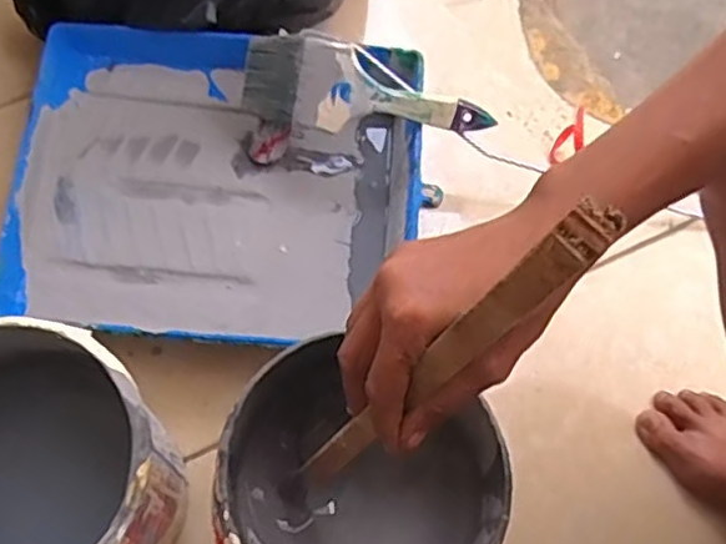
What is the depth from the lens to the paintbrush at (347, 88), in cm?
63.9
